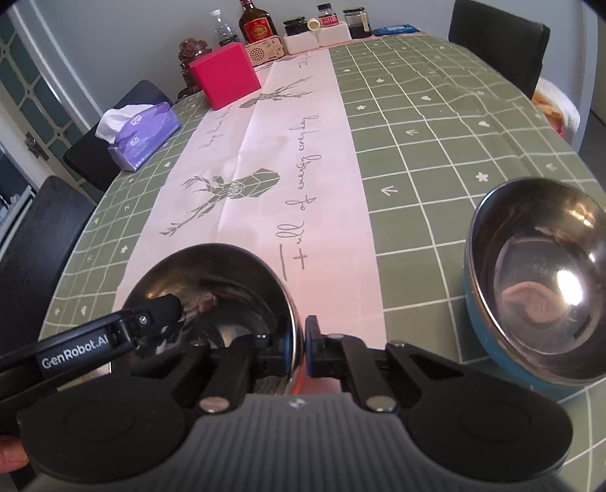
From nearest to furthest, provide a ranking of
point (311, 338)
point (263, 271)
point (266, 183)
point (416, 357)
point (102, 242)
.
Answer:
point (416, 357), point (311, 338), point (263, 271), point (266, 183), point (102, 242)

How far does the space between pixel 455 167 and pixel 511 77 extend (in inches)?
12.81

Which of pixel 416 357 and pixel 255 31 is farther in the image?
pixel 255 31

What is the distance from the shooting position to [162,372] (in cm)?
7.4

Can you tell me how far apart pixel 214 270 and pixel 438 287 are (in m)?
0.156

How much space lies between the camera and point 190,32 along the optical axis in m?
0.665

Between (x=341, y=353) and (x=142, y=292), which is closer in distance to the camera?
(x=341, y=353)

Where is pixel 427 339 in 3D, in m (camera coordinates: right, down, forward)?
(0.087, 0.057, 0.171)

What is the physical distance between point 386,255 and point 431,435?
0.603ft

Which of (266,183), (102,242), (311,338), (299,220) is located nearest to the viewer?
(311,338)

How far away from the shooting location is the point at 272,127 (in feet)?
1.318

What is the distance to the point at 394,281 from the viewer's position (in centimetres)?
20.4

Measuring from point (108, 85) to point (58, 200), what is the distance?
723mm

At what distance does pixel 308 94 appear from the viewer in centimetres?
44.5

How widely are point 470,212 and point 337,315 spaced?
147 millimetres

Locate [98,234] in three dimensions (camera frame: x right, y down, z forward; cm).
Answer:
(-34.8, -3.6, 40.6)

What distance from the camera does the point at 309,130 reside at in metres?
0.364

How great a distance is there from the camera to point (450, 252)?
201mm

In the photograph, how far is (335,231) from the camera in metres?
0.248

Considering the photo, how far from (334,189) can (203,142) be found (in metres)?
0.301

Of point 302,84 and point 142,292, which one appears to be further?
point 302,84

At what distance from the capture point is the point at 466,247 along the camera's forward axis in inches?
4.99

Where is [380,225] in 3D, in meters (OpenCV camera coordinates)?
(0.070, -0.025, 0.237)
